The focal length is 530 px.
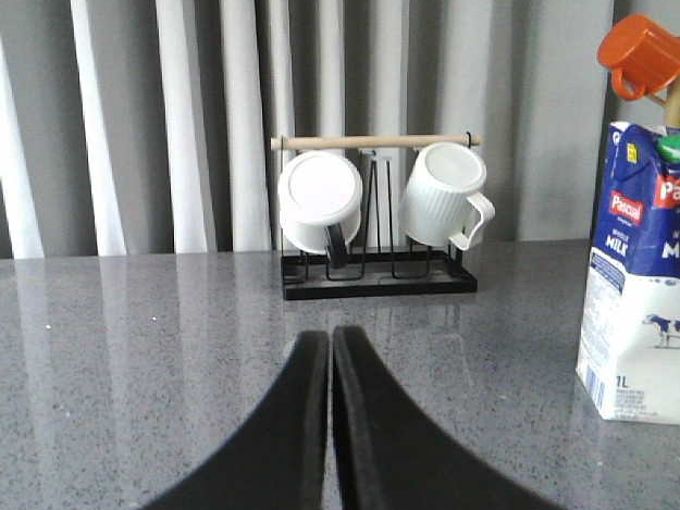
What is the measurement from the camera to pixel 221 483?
6.5 cm

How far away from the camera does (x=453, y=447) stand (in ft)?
0.235

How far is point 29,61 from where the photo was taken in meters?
0.689

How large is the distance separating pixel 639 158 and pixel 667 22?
0.571 meters

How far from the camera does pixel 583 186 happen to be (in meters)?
0.819

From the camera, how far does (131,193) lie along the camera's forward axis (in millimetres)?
747

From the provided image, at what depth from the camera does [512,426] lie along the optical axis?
374 millimetres

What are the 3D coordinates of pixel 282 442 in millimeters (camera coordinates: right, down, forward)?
(-8, 25, 73)

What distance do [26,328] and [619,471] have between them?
520mm

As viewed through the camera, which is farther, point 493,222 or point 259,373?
point 493,222

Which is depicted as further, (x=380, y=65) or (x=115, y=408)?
(x=380, y=65)

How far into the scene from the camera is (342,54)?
2.377 feet

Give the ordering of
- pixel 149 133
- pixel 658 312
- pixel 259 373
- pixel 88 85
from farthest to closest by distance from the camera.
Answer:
1. pixel 149 133
2. pixel 88 85
3. pixel 259 373
4. pixel 658 312

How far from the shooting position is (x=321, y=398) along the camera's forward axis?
0.088 m

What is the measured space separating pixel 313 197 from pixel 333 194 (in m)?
0.020

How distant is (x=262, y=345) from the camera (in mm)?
495

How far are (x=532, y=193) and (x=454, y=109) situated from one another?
0.615 ft

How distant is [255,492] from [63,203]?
2.610 ft

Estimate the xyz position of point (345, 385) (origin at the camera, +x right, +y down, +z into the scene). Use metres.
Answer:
(0.001, 0.022, 0.090)

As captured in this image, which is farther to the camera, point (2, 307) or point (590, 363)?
point (2, 307)

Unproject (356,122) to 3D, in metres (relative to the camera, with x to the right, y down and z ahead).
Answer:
(0.024, -0.196, 0.781)

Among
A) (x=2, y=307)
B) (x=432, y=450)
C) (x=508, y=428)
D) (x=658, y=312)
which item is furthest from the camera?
(x=2, y=307)

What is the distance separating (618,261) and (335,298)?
1.002ft
